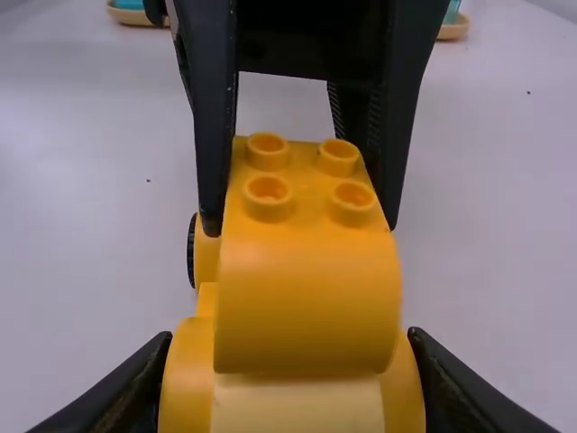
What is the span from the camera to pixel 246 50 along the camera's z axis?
124 mm

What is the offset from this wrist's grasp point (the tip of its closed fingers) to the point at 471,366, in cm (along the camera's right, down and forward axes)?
(5.6, 1.1, 1.5)

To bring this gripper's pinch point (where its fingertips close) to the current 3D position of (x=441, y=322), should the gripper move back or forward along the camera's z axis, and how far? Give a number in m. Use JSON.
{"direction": "forward", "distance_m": 0.026}

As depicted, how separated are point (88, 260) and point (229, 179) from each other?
9.0 cm

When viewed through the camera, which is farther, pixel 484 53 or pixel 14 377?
pixel 484 53

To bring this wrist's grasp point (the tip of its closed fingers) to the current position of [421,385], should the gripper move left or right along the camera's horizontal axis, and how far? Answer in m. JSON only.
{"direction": "right", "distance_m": 0.023}

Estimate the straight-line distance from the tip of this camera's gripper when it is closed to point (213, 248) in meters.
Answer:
0.04

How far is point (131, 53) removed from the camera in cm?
29.6

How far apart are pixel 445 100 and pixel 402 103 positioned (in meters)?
0.21

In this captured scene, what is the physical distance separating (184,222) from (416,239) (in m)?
0.10

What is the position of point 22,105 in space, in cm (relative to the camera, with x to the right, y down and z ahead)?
(-16.8, -7.2, 22.0)

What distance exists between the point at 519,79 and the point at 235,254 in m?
0.33

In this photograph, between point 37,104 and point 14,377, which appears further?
point 37,104

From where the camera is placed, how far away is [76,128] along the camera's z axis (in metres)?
0.20

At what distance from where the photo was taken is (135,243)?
141 millimetres

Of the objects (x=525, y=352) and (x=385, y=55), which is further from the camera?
(x=525, y=352)

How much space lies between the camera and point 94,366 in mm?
105

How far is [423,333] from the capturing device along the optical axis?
8.4 centimetres

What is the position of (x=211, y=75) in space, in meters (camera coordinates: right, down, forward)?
(-0.016, -0.029, 0.071)

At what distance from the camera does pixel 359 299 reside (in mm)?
62

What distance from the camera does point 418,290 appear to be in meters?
0.13

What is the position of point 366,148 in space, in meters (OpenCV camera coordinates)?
(0.018, -0.017, 0.083)

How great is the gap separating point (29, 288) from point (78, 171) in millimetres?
71

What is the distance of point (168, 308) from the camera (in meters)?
0.12

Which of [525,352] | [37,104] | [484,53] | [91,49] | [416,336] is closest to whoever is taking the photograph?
[416,336]

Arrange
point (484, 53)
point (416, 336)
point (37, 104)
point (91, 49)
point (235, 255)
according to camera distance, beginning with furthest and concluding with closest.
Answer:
point (484, 53) → point (91, 49) → point (37, 104) → point (416, 336) → point (235, 255)

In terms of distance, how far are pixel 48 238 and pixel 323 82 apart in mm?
209
